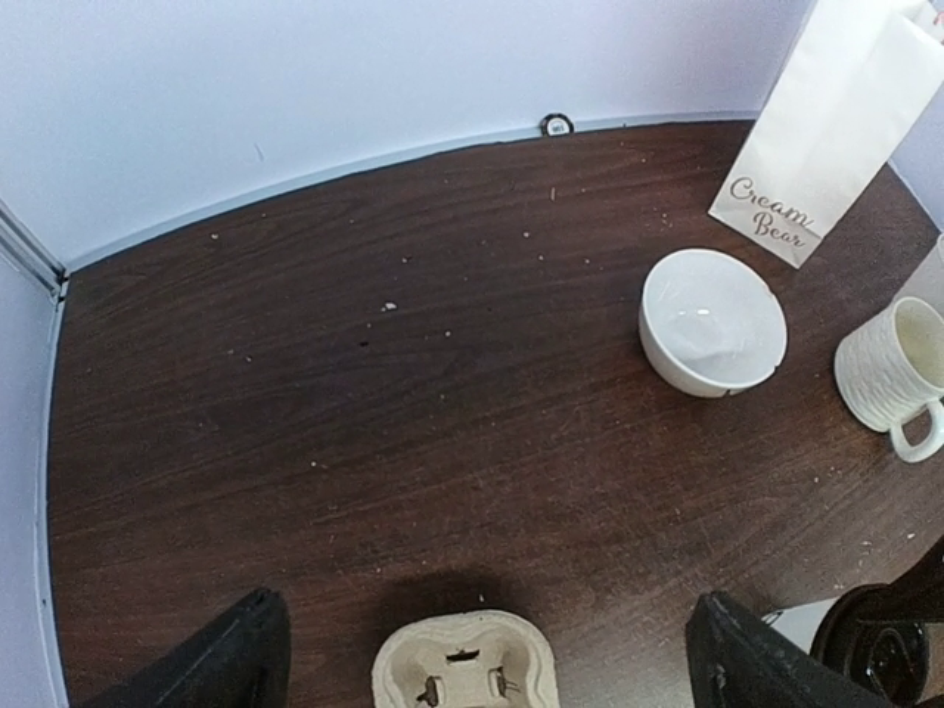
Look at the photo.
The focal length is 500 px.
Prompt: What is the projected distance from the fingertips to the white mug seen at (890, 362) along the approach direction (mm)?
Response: 222 millimetres

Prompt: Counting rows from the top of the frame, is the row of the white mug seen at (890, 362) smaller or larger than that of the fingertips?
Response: smaller

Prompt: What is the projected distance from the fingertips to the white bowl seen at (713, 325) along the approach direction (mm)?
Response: 299 millimetres

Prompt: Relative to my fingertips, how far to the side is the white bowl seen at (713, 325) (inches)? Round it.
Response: 7 inches to the right

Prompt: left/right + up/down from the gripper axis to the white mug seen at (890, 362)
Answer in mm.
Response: 320 millimetres to the right; 35 millimetres down

